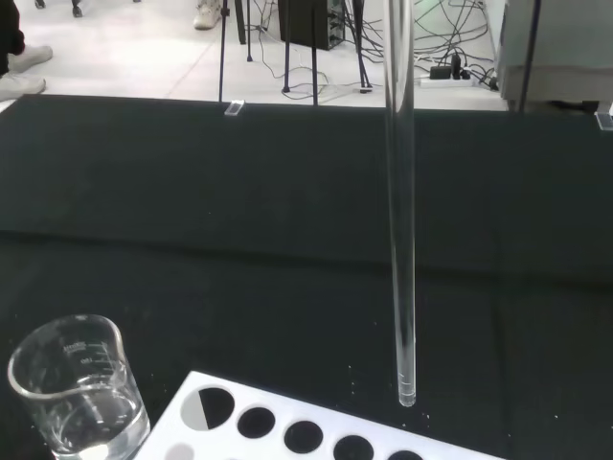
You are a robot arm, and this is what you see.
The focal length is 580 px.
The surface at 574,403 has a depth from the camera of 0.44m.
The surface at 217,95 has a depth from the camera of 2.57m.
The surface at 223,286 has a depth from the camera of 0.55m.
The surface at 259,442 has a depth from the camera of 0.32m.
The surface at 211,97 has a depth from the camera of 2.54m.
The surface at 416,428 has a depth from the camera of 0.43m.
